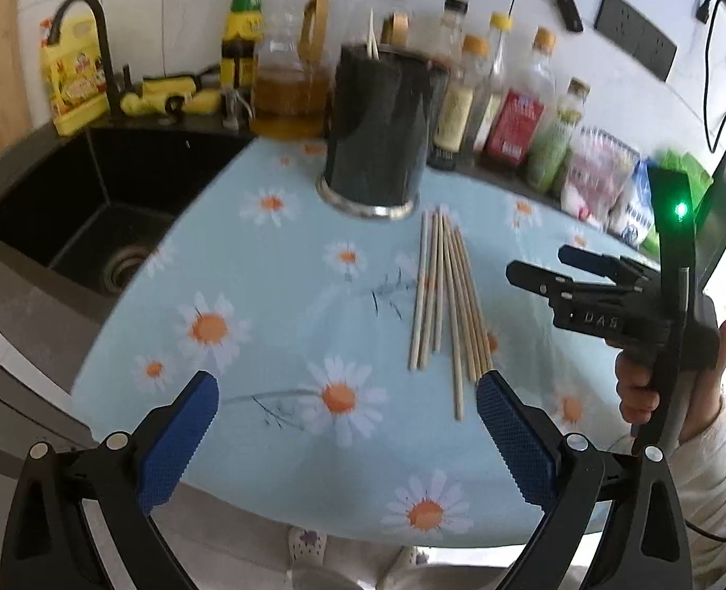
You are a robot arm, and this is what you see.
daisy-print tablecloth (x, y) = (269, 320)
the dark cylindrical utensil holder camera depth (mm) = 250
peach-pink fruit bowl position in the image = peach-pink fruit bowl not found
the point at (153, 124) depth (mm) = 400
